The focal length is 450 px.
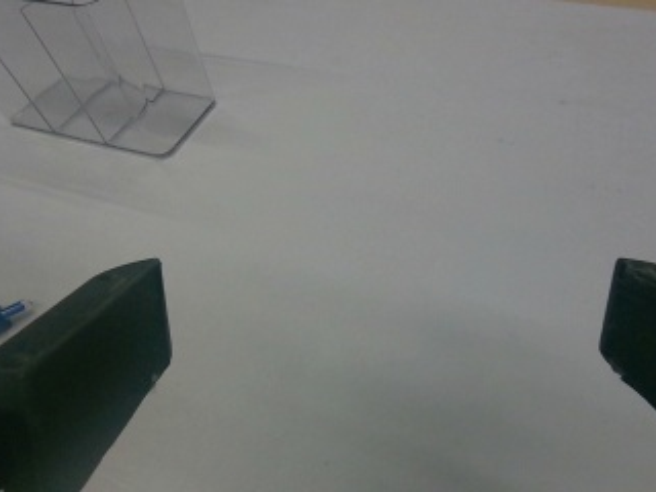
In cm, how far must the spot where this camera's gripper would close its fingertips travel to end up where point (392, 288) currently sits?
8.2

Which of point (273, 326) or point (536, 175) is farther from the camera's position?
point (536, 175)

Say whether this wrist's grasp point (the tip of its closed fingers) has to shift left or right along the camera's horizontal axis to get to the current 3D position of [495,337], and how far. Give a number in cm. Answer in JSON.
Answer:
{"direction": "right", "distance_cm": 5.4}

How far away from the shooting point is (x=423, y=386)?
165 millimetres

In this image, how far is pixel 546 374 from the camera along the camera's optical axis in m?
0.16

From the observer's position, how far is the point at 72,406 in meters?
0.07

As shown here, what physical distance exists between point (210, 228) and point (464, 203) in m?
0.13

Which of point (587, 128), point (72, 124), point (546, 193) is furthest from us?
point (72, 124)

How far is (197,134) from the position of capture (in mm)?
269

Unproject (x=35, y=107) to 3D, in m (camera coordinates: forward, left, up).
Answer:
(0.262, 0.170, 0.081)

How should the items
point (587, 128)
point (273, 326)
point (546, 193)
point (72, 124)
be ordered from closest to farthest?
point (273, 326), point (546, 193), point (587, 128), point (72, 124)

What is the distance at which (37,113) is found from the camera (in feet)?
0.87

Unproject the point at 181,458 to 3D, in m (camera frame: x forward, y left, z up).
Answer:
(0.159, 0.052, -0.075)

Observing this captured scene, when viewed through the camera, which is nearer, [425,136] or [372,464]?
[372,464]

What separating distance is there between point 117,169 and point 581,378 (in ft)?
0.83

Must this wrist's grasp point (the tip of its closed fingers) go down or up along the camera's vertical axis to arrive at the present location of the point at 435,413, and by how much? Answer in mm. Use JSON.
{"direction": "down", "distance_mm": 54}

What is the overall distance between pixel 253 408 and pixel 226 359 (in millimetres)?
24

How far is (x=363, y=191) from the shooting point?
22.8 centimetres

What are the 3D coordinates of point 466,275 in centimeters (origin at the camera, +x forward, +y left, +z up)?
(19.2, -6.0, -1.3)

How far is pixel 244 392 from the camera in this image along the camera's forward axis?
171 millimetres

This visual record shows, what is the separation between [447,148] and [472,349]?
11.6cm

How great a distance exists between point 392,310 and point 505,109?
5.85 inches

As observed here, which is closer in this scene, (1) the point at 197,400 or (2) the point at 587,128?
(1) the point at 197,400

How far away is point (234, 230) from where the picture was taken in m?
0.22

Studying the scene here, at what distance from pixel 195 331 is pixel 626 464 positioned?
164 mm

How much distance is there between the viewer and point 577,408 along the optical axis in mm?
154

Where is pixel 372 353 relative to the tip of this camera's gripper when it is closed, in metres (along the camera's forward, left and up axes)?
(0.063, -0.005, -0.036)
